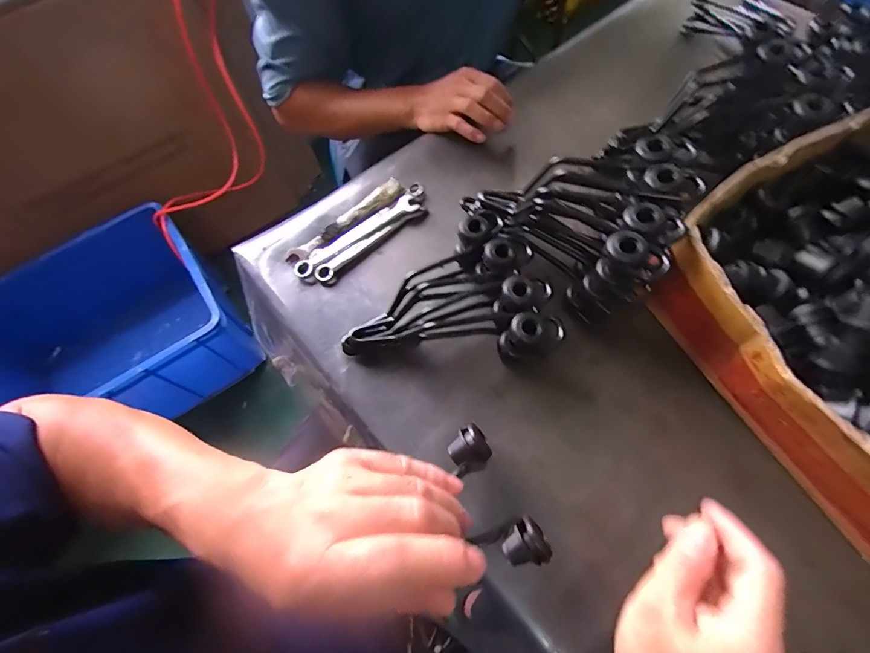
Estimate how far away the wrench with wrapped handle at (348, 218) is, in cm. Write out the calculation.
Opposite edges: (289, 262), (400, 184)
Actual size across the line of sight ≈ 16.3 cm
Size in pixels = √((400 − 289)² + (262 − 184)²) = 136 px
Focal length ≈ 400 px
Depth = focal length × actual size ÷ size in pixels = 400 × 16.3 ÷ 136 = 47.9 cm
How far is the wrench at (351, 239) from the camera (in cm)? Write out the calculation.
Opposite edges: (300, 278), (424, 190)
Actual size across the line of sight ≈ 18.0 cm
Size in pixels = √((424 − 300)² + (278 − 190)²) = 152 px
Depth = focal length × actual size ÷ size in pixels = 400 × 18.0 ÷ 152 = 47.4 cm
